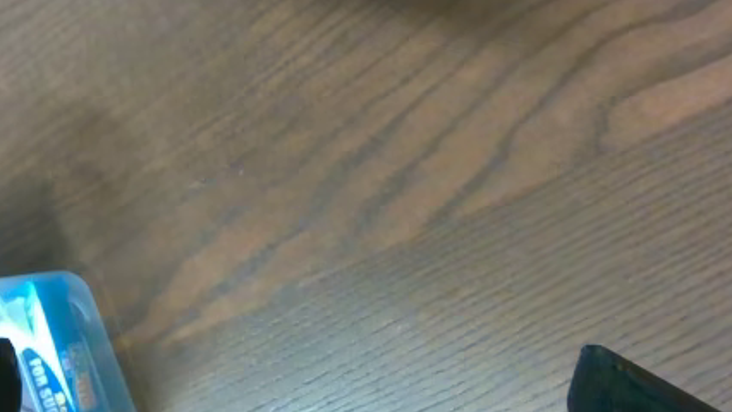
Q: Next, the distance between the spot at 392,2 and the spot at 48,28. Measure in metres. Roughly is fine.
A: I'd say 0.18 metres.
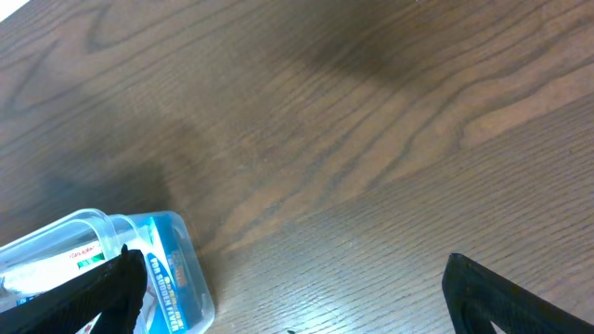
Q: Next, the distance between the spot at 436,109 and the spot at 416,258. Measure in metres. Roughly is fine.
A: I'd say 0.12 metres.
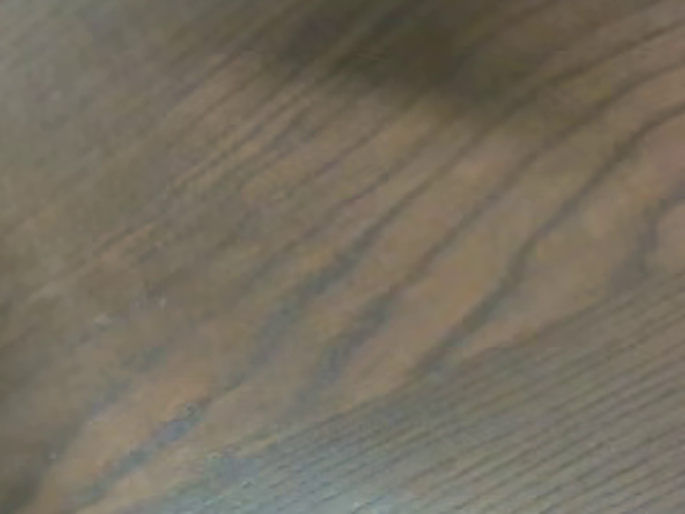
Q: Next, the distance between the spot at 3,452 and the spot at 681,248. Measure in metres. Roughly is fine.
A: I'd say 0.24 metres.
